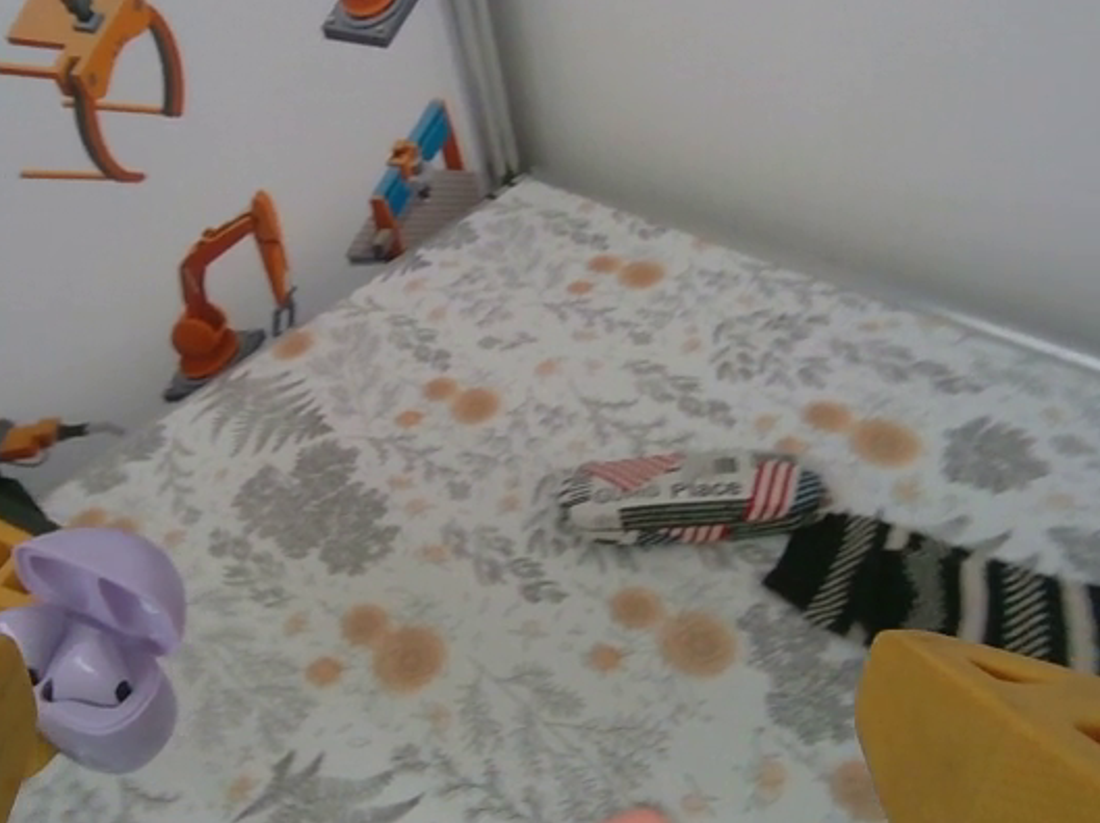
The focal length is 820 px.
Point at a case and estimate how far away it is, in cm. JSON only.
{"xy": [98, 680], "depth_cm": 16.7}
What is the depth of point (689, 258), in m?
0.737
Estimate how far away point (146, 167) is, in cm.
73.4
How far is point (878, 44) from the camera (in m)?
0.587
